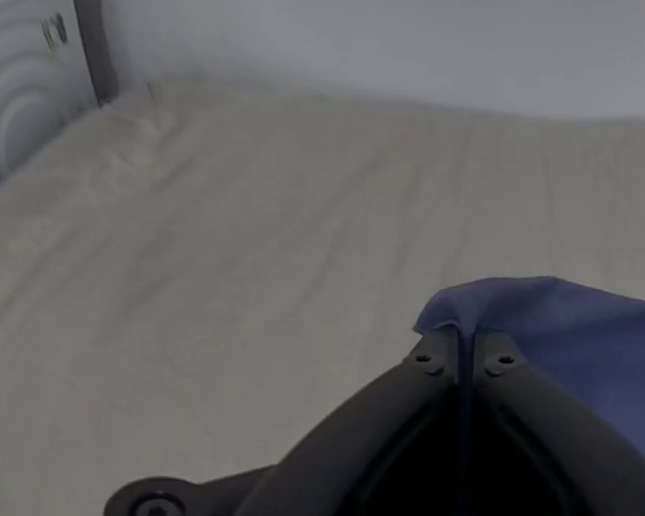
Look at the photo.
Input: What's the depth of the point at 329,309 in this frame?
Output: 52.6 cm
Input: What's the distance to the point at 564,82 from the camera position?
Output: 79.7 cm
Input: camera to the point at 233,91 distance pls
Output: 102.0 cm
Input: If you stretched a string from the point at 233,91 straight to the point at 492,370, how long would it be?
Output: 104.9 cm
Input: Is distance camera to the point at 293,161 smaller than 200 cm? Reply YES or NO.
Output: YES
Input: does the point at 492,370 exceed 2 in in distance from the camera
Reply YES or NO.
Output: YES
